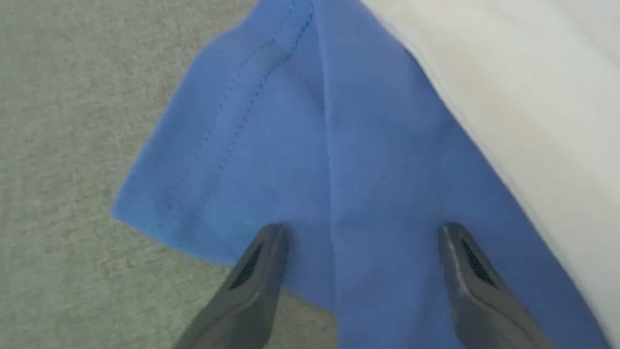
Please report the distance between the lens and the spot at pixel 40,81.
15.1 centimeters
Which of the spot at pixel 487,306 and the blue sleeve near 285,109 is the camera farther from?
the blue sleeve near 285,109
Check whether the distance from the camera to the spot at pixel 603,11 is below 8 centimeters. (Y/N)
N
How far off is the spot at pixel 587,272 from whoever took this picture?
9.5 centimeters
What's the depth of the spot at pixel 196,303 in this frame?
11.0 centimeters
Distance from the spot at pixel 40,81 to the blue sleeve near 285,109?
9.1 centimeters
